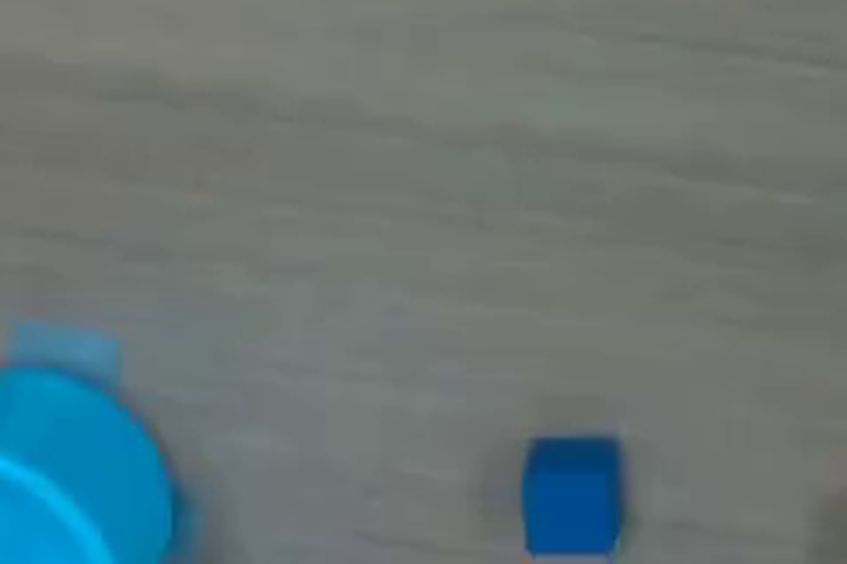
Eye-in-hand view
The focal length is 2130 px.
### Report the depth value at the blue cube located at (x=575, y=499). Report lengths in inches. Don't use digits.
Twenty-four inches

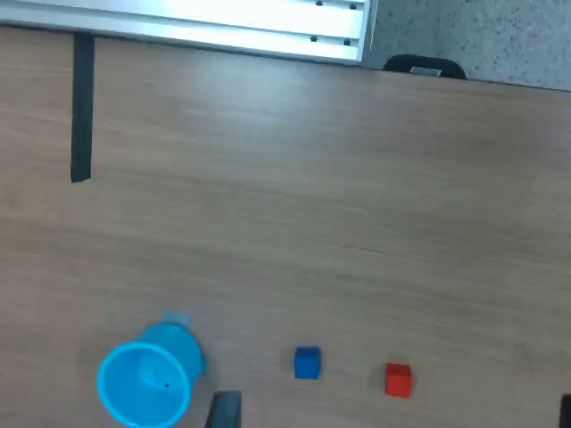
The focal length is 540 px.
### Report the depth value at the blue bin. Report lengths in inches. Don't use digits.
Twenty-five inches

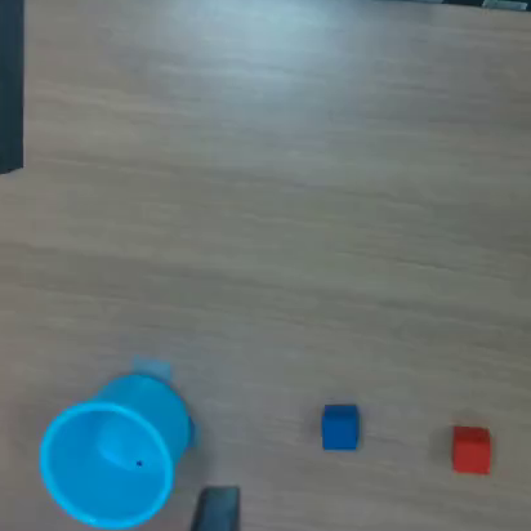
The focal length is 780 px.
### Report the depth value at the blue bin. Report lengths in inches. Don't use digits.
Twenty-five inches

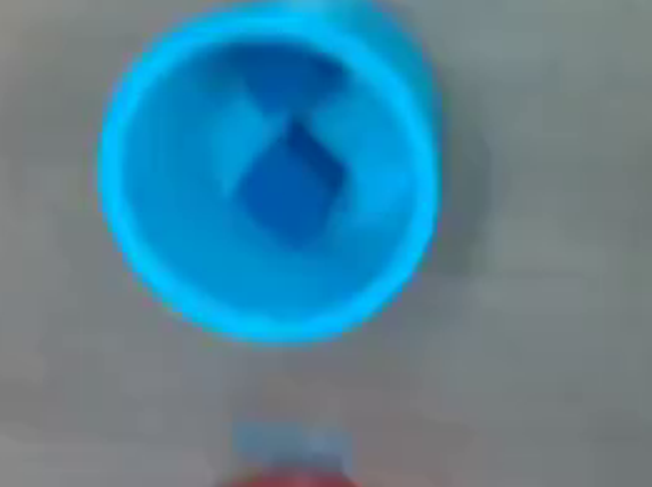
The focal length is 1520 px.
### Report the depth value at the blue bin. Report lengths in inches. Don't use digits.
Twenty inches

